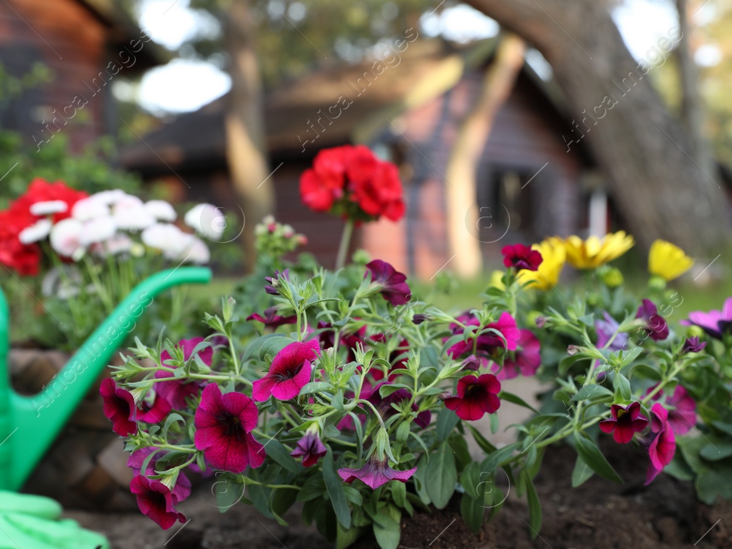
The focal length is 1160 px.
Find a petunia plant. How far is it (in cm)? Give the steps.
Pixel: (323, 404)
Endpoints: (114, 420), (533, 372)
Span in pixels = sqrt((533 - 114)^2 + (420 - 372)^2) = 422 px
Actual span: about 31.3 cm
Distance = focal length * actual span / span in pixels = 1160 * 31.3 / 422 = 86.0 cm
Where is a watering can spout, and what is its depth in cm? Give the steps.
Pixel: (84, 371)
Endpoints: (12, 481), (179, 267)
Span in pixels = sqrt((179 - 12)^2 + (481 - 267)^2) = 271 px
Actual span: about 23.3 cm
Distance = focal length * actual span / span in pixels = 1160 * 23.3 / 271 = 99.7 cm
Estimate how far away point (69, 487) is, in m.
1.043
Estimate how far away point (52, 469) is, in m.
1.046
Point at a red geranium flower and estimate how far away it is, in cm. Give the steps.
Pixel: (353, 185)
Endpoints: (302, 174), (402, 195)
Span in pixels = sqrt((402 - 302)^2 + (195 - 174)^2) = 102 px
Actual span: about 8.8 cm
Distance = focal length * actual span / span in pixels = 1160 * 8.8 / 102 = 100.1 cm
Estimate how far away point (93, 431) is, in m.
1.043
